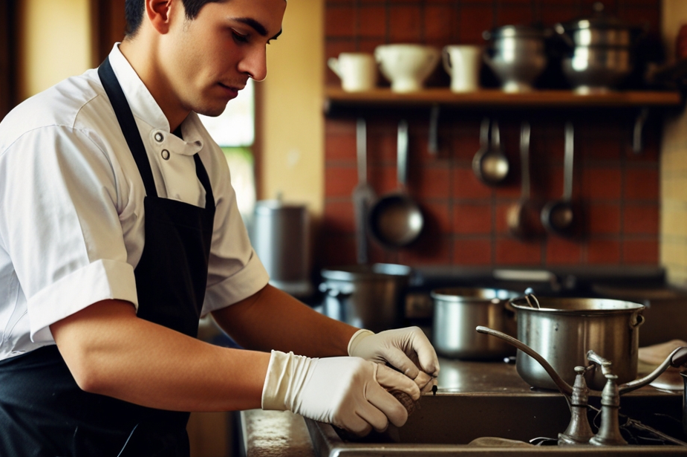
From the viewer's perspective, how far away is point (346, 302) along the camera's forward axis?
86.2 inches

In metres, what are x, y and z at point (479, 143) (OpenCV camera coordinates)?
(0.61, -0.38, 3.53)

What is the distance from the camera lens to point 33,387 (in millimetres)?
1124

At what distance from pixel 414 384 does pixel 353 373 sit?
0.40ft

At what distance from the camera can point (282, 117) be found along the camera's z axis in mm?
3629

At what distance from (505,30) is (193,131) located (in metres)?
2.07

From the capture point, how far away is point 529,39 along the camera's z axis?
313 centimetres

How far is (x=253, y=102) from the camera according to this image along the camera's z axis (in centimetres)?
362

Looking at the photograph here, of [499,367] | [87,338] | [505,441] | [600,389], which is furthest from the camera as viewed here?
[499,367]

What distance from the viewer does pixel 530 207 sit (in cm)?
355

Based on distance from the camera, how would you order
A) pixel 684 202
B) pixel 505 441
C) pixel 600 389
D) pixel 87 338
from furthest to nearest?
pixel 684 202 → pixel 600 389 → pixel 505 441 → pixel 87 338

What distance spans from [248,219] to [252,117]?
48 centimetres

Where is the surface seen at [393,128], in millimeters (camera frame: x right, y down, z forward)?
(223, -448, 3509)

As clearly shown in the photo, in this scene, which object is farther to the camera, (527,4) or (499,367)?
(527,4)

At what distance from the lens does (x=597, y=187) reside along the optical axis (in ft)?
11.7

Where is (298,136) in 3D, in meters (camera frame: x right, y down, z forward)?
(-0.21, -0.43, 3.63)

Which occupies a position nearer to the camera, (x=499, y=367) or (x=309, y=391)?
(x=309, y=391)

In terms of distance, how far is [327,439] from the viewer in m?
1.10

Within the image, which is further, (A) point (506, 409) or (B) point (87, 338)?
(A) point (506, 409)

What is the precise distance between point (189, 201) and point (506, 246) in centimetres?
248

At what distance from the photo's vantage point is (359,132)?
3483 mm

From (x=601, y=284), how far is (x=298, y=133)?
1490mm

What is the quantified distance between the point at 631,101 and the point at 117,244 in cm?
261
